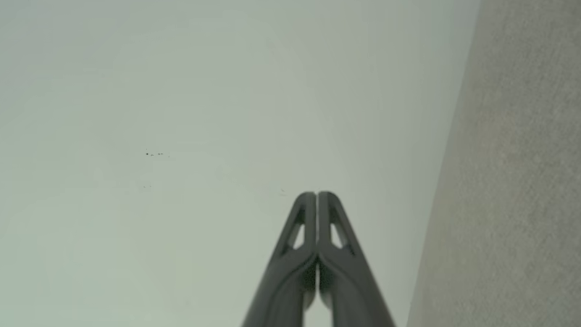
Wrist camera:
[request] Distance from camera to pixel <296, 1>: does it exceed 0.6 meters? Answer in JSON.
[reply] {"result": false}
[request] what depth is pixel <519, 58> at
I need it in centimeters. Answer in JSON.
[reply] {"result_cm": 23.1}
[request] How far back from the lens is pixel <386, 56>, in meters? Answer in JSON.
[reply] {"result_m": 0.483}
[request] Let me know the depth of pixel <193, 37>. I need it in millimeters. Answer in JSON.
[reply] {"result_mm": 483}
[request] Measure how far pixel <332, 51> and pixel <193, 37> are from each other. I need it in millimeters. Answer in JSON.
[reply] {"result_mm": 186}
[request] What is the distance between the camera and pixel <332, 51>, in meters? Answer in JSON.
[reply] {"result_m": 0.481}
